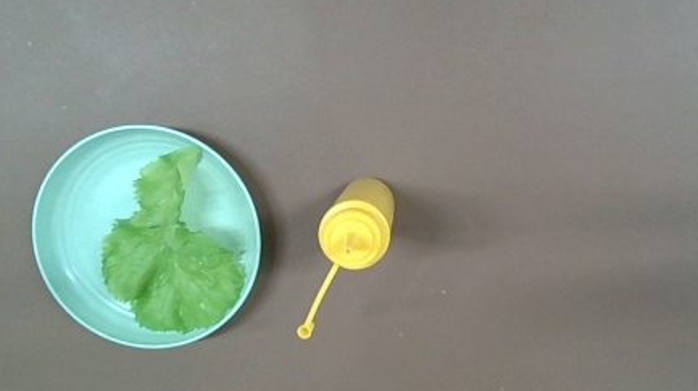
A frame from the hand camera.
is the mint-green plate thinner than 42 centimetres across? yes
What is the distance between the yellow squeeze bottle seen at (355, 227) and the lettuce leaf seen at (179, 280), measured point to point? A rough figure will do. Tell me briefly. ~23 centimetres
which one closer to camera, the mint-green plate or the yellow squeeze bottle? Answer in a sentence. The yellow squeeze bottle is nearer the lens.
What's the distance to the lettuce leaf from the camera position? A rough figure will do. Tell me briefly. 55 centimetres.
